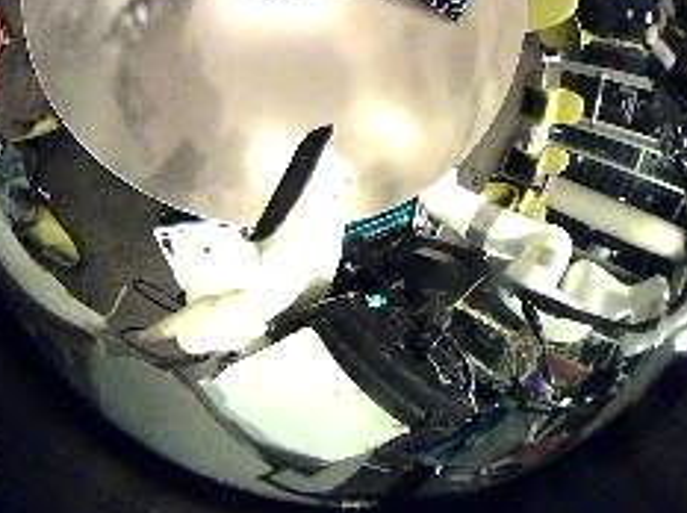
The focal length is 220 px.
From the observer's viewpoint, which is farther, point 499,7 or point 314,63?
point 499,7

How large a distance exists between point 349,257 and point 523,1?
2.330 ft

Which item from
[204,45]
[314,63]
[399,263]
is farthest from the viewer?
[399,263]

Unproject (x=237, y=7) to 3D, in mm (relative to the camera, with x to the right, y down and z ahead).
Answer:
(-91, -161, 83)

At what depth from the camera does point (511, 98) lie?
1663 millimetres

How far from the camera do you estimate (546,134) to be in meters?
2.46

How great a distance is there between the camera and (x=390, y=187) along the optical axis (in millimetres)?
311

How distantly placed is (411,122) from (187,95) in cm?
25.7

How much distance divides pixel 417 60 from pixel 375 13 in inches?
3.37

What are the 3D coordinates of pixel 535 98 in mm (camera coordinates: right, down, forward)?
(2422, -1487, 1714)

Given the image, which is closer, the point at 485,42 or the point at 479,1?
the point at 479,1

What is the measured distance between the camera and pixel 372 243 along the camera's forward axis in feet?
1.63

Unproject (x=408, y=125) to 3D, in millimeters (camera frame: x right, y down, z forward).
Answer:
(85, -158, 247)

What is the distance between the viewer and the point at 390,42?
15.2 centimetres

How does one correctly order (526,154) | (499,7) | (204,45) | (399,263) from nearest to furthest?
(204,45) → (499,7) → (399,263) → (526,154)

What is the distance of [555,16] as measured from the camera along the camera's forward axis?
0.34m

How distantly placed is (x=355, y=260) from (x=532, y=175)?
11.024 feet

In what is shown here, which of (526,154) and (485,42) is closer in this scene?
(485,42)

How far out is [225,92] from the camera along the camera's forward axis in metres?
0.13

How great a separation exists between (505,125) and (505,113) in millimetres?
181

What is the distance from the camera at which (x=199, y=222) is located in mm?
273

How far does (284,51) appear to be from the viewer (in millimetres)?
124

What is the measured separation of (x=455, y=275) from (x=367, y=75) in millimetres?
440
